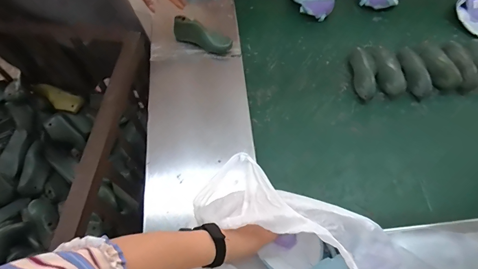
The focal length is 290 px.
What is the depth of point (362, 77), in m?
0.760
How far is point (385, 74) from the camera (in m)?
0.768
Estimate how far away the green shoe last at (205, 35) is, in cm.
76.0
